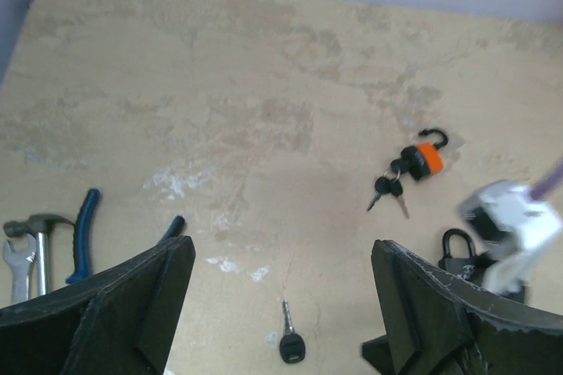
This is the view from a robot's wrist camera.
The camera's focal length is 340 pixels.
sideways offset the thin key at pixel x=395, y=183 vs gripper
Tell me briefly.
Best guess: 13.2 cm right.
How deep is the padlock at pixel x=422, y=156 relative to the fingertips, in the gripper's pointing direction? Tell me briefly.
About 24.5 cm.
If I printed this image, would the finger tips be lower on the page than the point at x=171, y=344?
No.
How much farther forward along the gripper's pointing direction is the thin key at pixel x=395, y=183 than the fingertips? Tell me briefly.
21.8 cm or so.
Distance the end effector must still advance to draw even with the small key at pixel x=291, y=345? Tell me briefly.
3.2 cm ahead.
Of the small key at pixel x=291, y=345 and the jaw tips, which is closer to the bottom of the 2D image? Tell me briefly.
The small key at pixel x=291, y=345 is closer to the bottom edge than the jaw tips.
